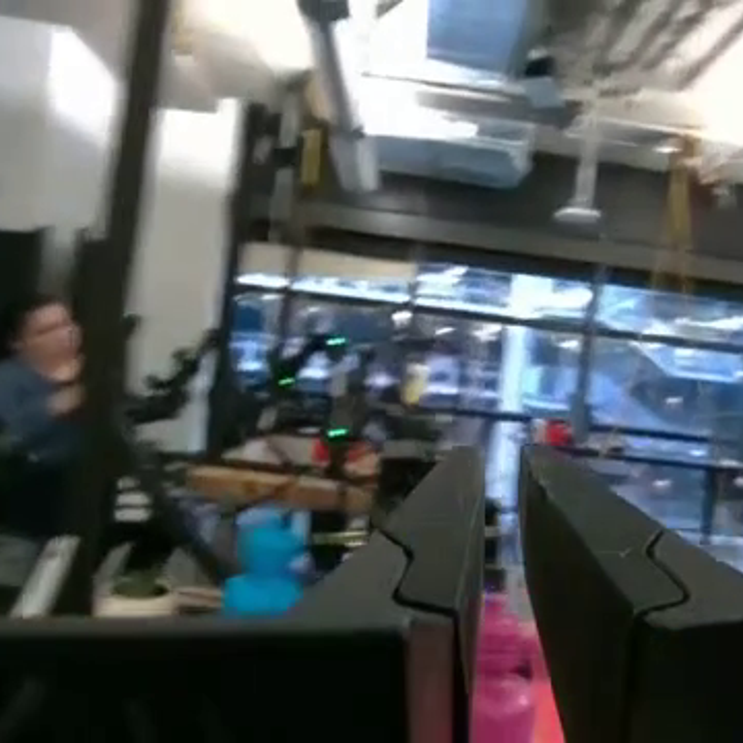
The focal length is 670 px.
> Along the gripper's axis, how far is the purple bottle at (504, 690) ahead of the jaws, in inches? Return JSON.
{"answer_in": 9.5}
